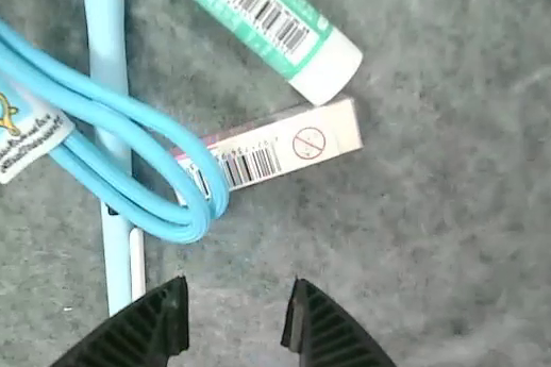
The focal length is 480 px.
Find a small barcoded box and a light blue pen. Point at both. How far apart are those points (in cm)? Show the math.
Small barcoded box: pixel (279, 150), depth: about 14.5 cm
Light blue pen: pixel (105, 7), depth: about 13.6 cm
Offset in the image plane: about 6.3 cm
Depth offset = 14.5 - 13.6 = 0.9 cm
Straight-line distance = sqrt(offset in the image plane^2 + depth offset^2) = sqrt(6.3^2 + 0.9^2) = 6.4 cm
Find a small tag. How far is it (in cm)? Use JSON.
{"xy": [0, 122], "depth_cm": 13.6}
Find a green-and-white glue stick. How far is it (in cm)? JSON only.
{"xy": [257, 12], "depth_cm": 12.9}
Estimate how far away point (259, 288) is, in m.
0.177
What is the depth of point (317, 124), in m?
0.142
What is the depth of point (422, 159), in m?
0.162
